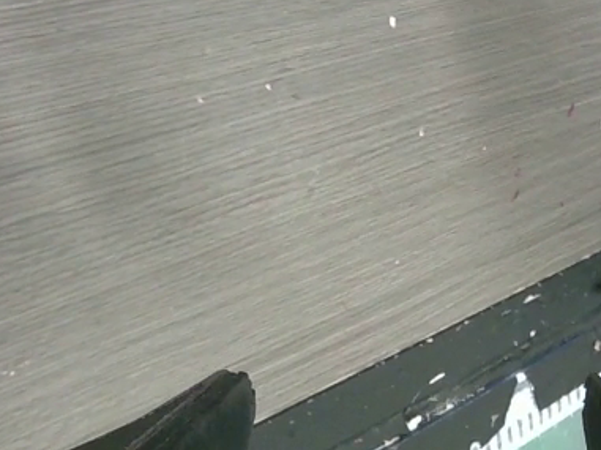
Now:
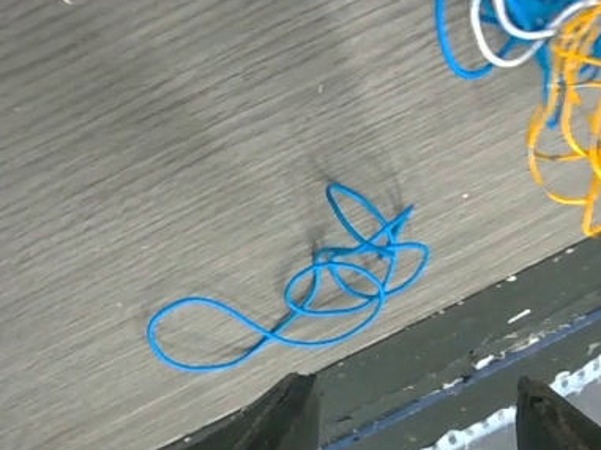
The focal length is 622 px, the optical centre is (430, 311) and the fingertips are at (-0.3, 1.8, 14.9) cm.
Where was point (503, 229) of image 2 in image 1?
[422, 294]
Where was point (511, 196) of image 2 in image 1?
[425, 268]
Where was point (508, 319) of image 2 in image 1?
[430, 380]
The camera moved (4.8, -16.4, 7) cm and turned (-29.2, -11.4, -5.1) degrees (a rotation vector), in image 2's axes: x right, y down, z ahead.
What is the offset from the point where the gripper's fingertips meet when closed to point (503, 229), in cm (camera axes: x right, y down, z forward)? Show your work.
In image 1: (422, 294)
Lens distortion: small
Without the rotation = (422, 294) rotated by (29.2, 11.4, 5.1) degrees = (577, -59)
Parallax in y = -59 - 229 = -288 px
Pixels from centre = -59 - 311 = -370 px
Depth = (focal length * move down - pixels from centre * move ahead) / parallax = (622 * (-16.4) - (-370) * 7) / (-288) = (-10200.8 - (-2590)) / (-288) = -7610.8 / (-288) = 26.4 cm
Right of the camera = (x - centre x) * depth / focal length = (503 - 430) * 26.4 / 622 = 3.1 cm
Down from the camera = (y - centre y) * depth / focal length = (229 - 311) * 26.4 / 622 = -3.5 cm
Offset = (right, down, depth) - fingertips = (3.1, -3.5, 26.4) - (-0.3, 1.8, 14.9) = (3.4, -5.3, 11.5) cm
Is that point where the fingertips would close? no
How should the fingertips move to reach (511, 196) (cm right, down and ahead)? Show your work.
In image 1: (425, 268)
Lens distortion: small
Without the rotation = (425, 268) rotated by (29.2, 11.4, 5.1) degrees = (586, -95)
Parallax in y = -95 - 196 = -291 px
Pixels from centre = -95 - 311 = -406 px
Depth = (focal length * move down - pixels from centre * move ahead) / parallax = (622 * (-16.4) - (-406) * 7) / (-291) = (-10200.8 - (-2842)) / (-291) = -7358.8 / (-291) = 25.3 cm
Right of the camera = (x - centre x) * depth / focal length = (511 - 430) * 25.3 / 622 = 3.3 cm
Down from the camera = (y - centre y) * depth / focal length = (196 - 311) * 25.3 / 622 = -4.7 cm
Offset = (right, down, depth) - fingertips = (3.3, -4.7, 25.3) - (-0.3, 1.8, 14.9) = (3.6, -6.5, 10.4) cm
Is that point where the fingertips would close? no
